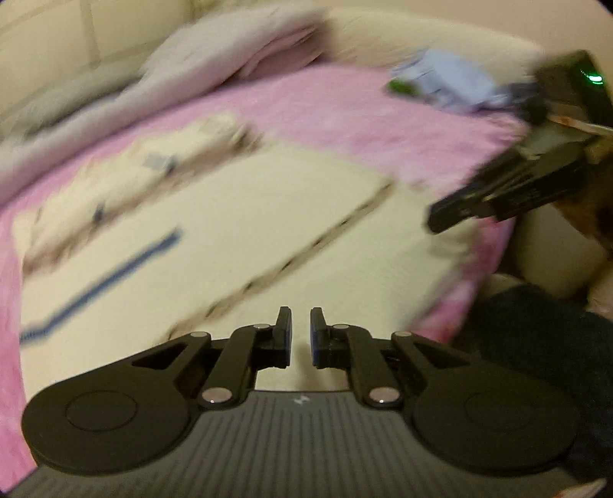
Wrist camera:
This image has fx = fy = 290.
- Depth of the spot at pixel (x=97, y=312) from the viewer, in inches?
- roughly 7.7 inches
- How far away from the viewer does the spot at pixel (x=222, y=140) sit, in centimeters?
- roughly 41.2 centimeters
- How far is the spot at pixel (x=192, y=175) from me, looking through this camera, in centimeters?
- roughly 35.8 centimeters
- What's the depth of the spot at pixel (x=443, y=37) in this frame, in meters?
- roughly 0.713 meters
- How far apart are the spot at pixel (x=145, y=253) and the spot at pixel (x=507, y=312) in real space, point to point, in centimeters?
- roughly 37.4 centimeters
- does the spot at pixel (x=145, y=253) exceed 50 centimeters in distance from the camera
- nope
